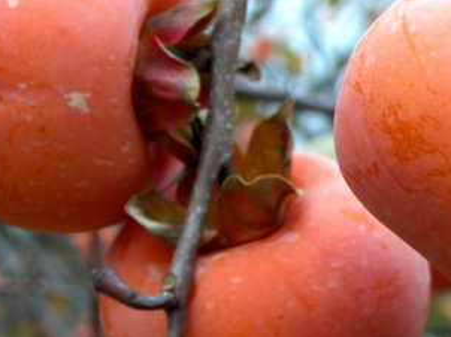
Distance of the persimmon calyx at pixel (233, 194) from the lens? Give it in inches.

12.8 inches

